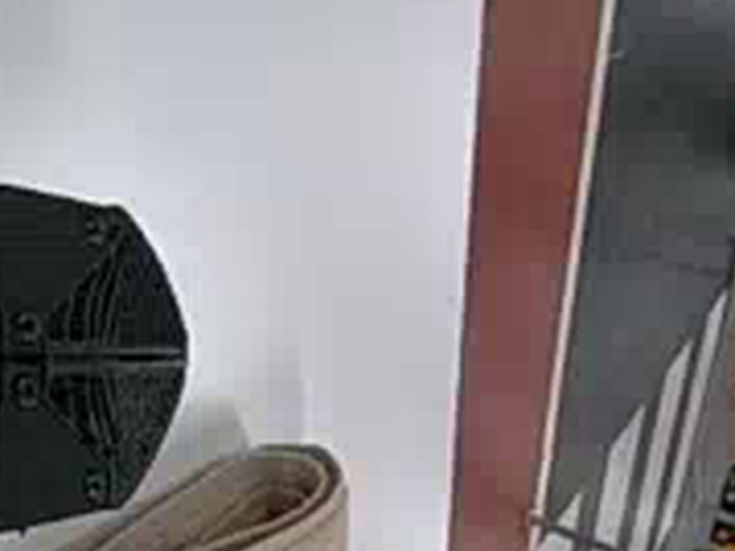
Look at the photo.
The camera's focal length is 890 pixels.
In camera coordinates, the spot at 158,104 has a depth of 0.3 m.
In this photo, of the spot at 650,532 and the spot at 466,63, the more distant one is the spot at 650,532.
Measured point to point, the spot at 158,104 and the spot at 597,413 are 4.0 m apart.
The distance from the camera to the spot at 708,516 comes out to 8.5 m.
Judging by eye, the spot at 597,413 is 4.1 m from the camera.
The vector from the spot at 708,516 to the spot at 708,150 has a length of 5.3 m.
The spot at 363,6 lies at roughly 0.4 m from the camera.
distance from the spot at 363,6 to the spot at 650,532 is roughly 6.3 m
